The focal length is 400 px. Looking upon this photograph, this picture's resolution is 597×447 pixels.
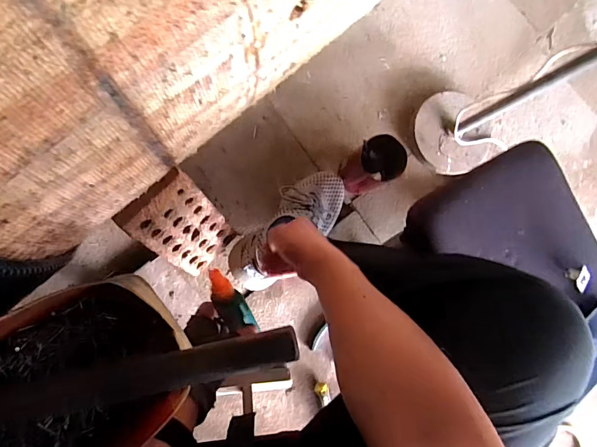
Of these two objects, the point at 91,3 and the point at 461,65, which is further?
the point at 461,65

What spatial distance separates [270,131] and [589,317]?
23.60 inches

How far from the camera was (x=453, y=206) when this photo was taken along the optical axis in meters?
0.539

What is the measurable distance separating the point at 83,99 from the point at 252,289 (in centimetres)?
55.1

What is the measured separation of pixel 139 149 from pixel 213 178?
1.504ft

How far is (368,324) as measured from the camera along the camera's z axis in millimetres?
377

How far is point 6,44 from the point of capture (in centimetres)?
18.6

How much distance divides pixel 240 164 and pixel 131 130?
0.500 meters

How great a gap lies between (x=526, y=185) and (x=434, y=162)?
269 millimetres

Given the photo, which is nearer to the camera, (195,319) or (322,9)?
(322,9)

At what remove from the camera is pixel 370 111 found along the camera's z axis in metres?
0.826

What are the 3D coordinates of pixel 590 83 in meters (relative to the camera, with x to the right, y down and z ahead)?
(0.667, -0.321, 0.917)

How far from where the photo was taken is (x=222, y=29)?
26.3 centimetres

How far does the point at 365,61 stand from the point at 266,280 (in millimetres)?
492

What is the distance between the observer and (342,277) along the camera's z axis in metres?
0.433

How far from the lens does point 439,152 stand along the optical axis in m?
0.814

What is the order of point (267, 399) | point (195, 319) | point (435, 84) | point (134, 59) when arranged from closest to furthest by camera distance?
point (134, 59)
point (195, 319)
point (267, 399)
point (435, 84)

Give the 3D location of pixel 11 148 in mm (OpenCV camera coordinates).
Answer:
(-158, -41, 218)

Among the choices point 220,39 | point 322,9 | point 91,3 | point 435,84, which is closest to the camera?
point 91,3

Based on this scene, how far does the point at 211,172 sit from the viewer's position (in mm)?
751

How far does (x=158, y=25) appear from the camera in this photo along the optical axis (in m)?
0.230

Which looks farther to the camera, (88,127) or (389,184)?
(389,184)

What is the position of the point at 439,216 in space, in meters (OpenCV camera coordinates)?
(0.187, -0.009, 0.533)
